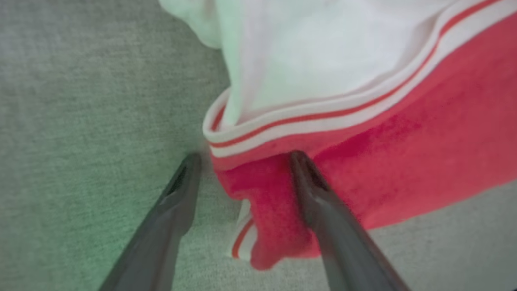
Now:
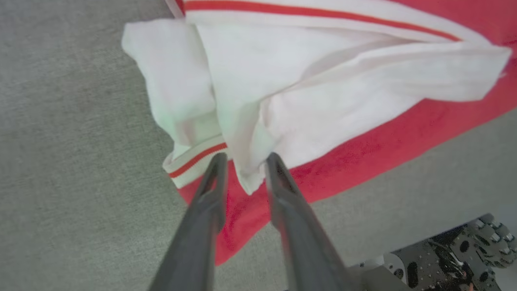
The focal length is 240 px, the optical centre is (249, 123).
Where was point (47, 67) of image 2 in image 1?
[93, 108]
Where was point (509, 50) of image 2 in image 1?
out of view
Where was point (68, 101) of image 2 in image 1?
[117, 157]
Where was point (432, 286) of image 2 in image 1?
out of view
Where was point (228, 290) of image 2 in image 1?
out of view
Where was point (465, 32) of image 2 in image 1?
out of view
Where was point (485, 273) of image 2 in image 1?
out of view
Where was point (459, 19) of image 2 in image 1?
out of view
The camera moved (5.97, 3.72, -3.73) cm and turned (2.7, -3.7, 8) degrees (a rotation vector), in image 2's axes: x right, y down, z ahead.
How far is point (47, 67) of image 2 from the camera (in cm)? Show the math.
In image 1: (93, 108)
Lens distortion: too large to triangulate
Depth ~ 12.7 cm
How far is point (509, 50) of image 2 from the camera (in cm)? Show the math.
In image 1: out of view, so can't triangulate
Depth ~ 14.6 cm
